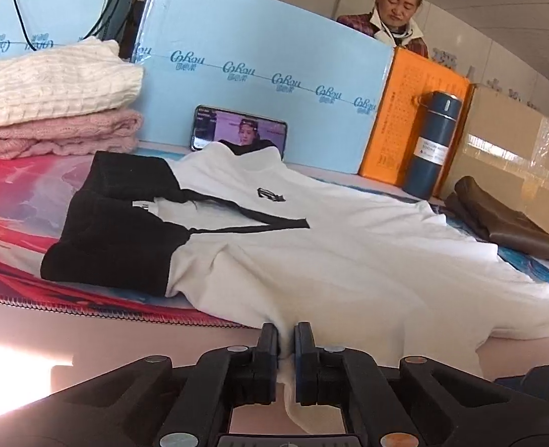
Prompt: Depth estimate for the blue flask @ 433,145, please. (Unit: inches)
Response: 26.5 in

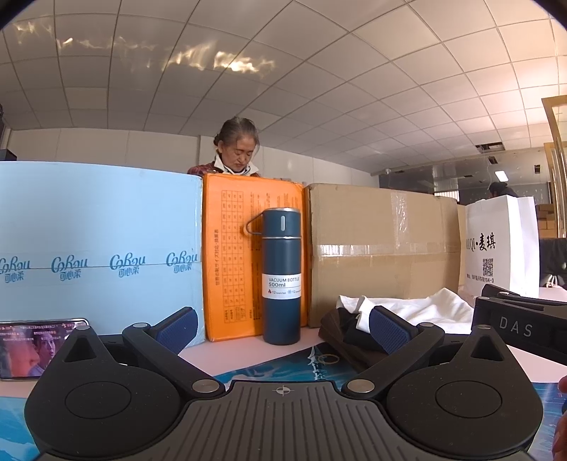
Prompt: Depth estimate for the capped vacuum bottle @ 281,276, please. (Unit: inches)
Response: 17.1 in

